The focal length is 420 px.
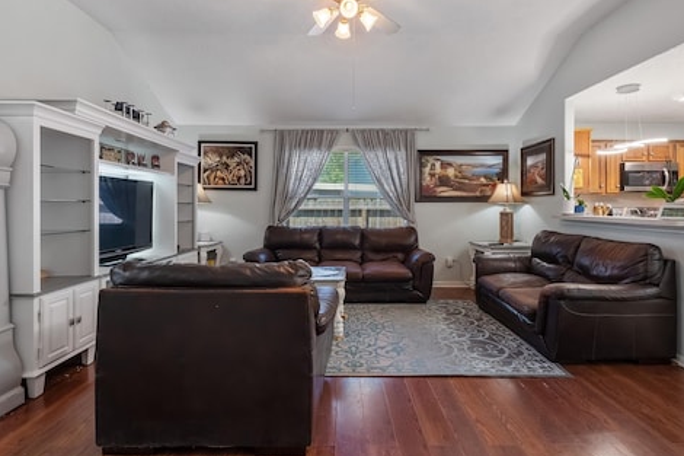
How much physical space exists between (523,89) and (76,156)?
509 centimetres

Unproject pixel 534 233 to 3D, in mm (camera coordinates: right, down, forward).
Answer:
(2710, 68, 5808)

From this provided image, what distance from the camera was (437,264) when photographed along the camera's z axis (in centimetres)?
638

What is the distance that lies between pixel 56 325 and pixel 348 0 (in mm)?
3012

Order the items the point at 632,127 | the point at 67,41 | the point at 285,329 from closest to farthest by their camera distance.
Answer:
the point at 285,329 < the point at 67,41 < the point at 632,127

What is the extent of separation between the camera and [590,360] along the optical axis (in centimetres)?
328

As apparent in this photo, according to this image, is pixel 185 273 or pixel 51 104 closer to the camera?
pixel 185 273

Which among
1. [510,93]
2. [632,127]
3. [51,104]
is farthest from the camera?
[632,127]

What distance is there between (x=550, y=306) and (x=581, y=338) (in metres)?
0.32

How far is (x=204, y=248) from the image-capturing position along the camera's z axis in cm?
572

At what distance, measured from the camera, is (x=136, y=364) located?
209cm

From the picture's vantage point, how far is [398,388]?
2.87 metres

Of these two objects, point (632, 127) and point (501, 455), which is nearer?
point (501, 455)

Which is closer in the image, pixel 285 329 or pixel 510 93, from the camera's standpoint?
pixel 285 329

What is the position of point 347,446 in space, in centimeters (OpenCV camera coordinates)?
(3, 111, 219)

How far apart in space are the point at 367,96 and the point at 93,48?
318cm

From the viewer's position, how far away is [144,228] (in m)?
4.61

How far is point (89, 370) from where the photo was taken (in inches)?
128

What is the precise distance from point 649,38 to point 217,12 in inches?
151

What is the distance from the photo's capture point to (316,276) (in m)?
4.05

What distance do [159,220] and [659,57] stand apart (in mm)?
5191

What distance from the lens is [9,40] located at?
10.1 ft

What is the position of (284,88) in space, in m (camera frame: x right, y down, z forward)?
(-0.75, -1.84, 5.34)
